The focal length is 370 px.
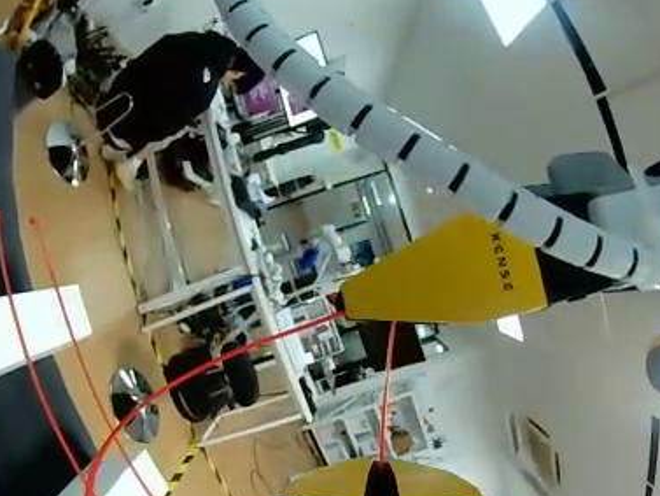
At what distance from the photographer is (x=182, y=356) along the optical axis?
5.012 ft

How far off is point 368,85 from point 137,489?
18.640ft

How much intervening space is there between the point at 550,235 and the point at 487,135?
3.176 metres

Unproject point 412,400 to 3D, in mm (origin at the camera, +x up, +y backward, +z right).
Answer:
(-1914, -4292, 1016)

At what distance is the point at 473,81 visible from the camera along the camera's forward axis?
2.712 meters

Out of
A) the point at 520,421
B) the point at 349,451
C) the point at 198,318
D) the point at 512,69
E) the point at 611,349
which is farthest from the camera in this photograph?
the point at 349,451

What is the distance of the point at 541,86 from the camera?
1854 millimetres

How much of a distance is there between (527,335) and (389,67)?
12.821ft

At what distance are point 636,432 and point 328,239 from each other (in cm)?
289.9

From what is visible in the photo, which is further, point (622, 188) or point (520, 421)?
point (520, 421)

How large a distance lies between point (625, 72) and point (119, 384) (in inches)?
107.78

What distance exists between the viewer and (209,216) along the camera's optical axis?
12.382 ft

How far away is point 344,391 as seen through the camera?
4.808 m

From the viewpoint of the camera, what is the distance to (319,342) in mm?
2116

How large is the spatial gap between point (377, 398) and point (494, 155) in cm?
332.3

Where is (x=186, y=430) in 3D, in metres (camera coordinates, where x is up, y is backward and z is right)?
(-1.009, -1.844, -0.871)

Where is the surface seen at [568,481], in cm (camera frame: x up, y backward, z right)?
(-228.1, -256.4, 233.8)

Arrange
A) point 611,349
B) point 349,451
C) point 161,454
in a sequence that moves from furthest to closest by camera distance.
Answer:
point 349,451 > point 611,349 > point 161,454

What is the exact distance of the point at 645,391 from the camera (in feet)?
4.780

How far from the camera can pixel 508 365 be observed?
3.681m

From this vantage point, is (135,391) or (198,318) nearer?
(135,391)

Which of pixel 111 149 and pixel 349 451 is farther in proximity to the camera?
pixel 349 451

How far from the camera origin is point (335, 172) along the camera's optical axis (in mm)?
5147
